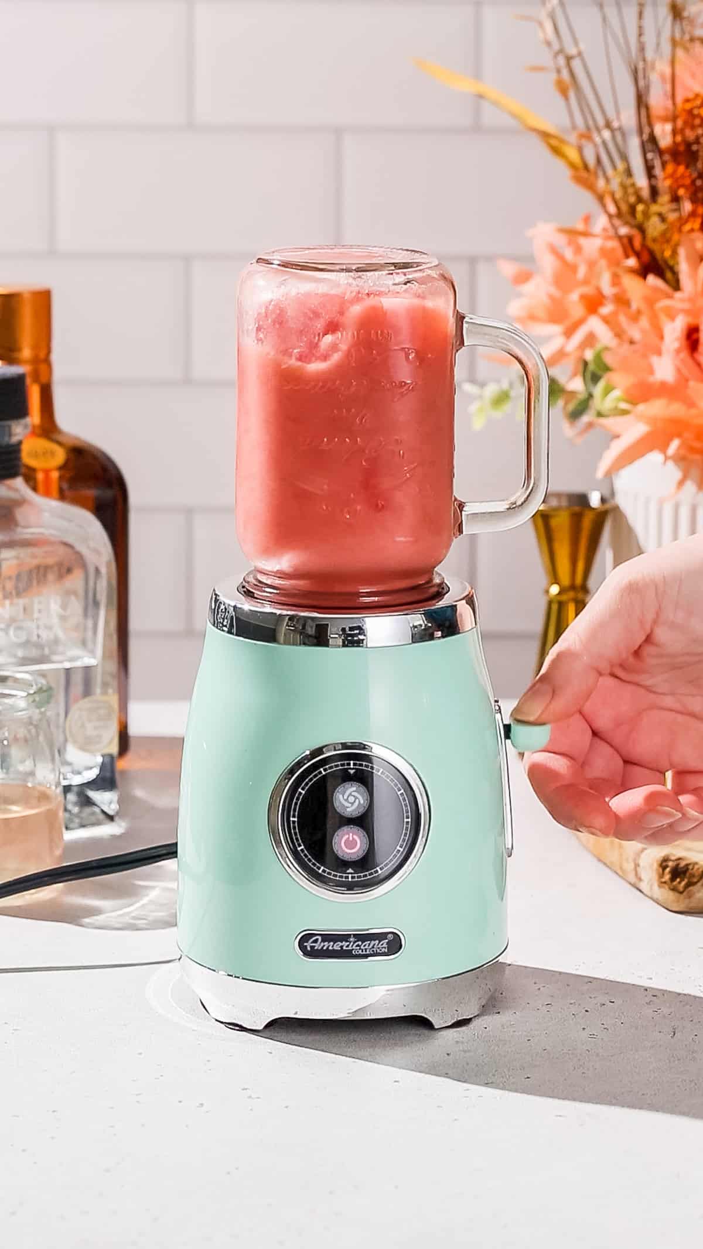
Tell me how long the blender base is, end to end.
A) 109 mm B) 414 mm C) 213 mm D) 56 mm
A
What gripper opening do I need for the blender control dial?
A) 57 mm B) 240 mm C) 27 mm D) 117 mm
A
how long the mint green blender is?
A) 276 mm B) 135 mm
A
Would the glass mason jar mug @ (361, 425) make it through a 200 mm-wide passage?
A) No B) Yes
B
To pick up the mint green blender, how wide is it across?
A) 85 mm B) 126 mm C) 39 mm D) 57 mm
B
